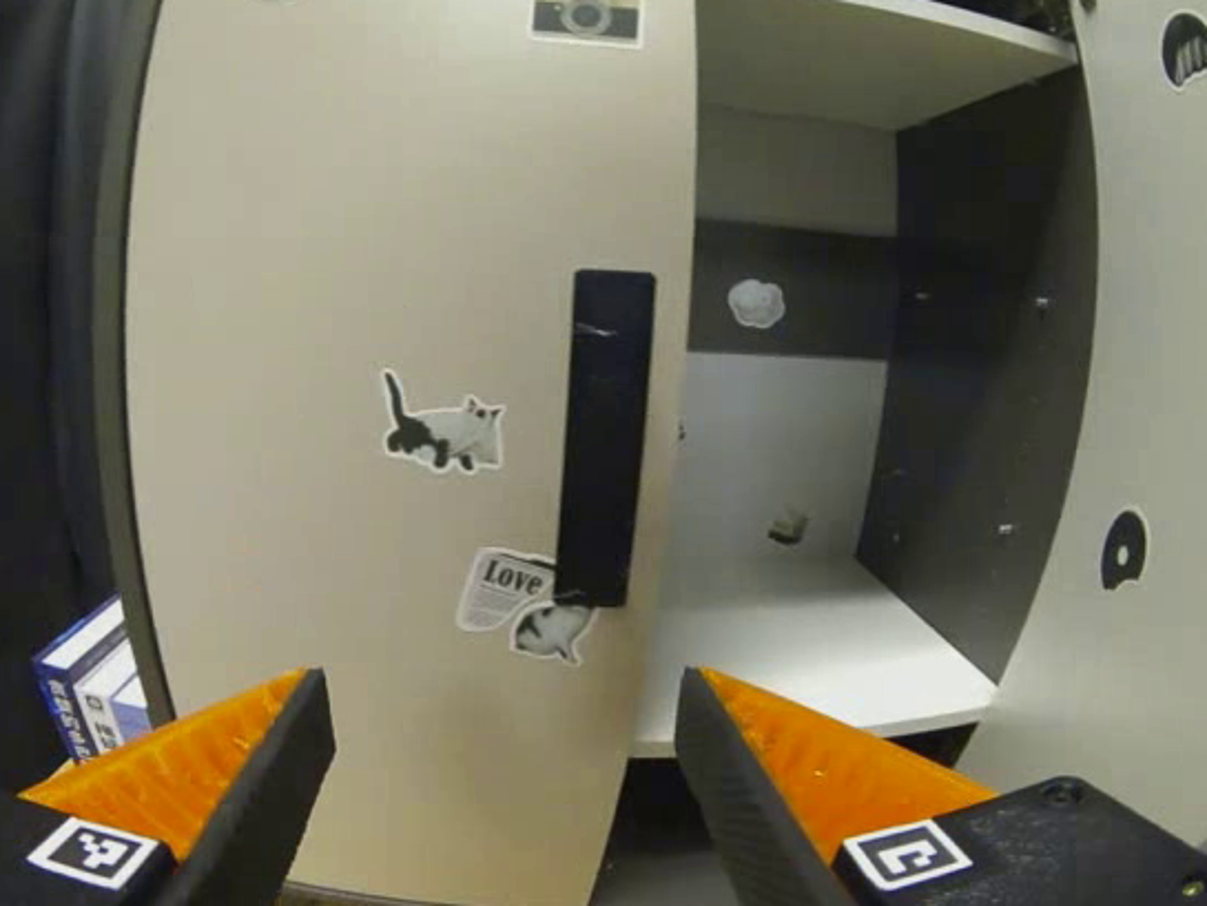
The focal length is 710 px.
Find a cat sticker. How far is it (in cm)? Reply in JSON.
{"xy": [446, 441], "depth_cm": 29.6}
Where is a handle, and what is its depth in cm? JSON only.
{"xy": [612, 297], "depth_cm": 24.6}
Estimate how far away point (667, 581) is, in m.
0.56
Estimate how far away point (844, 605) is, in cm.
49.8
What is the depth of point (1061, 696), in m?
0.28
